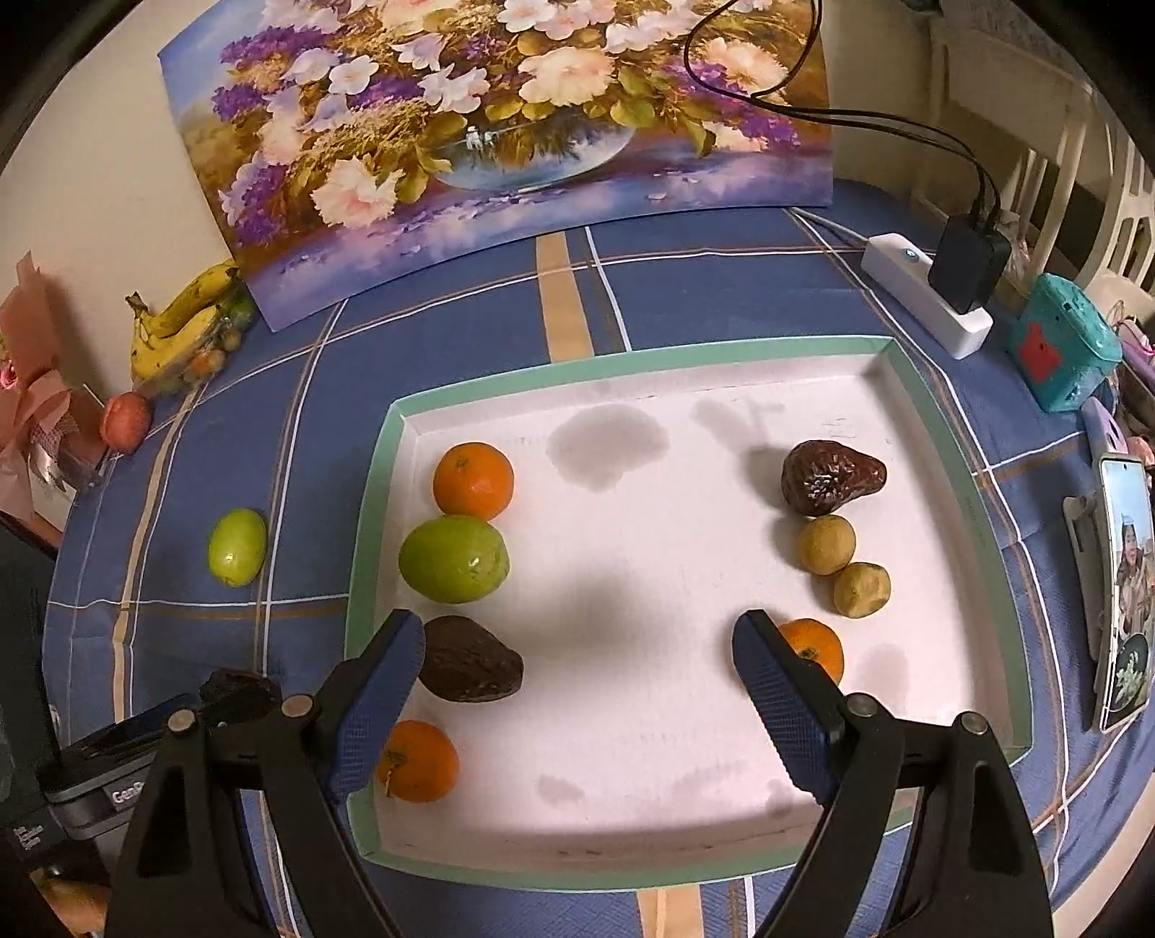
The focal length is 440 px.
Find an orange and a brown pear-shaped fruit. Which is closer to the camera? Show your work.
Orange: pixel (475, 473), depth ≈ 19.0 cm
Brown pear-shaped fruit: pixel (824, 473), depth ≈ 16.4 cm
Comparison: 16.4 < 19.0
Closer to the camera: brown pear-shaped fruit
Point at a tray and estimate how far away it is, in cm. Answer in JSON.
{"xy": [632, 767], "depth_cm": 14.9}
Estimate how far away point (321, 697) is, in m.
0.069
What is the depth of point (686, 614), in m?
0.175
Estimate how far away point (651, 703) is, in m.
0.160
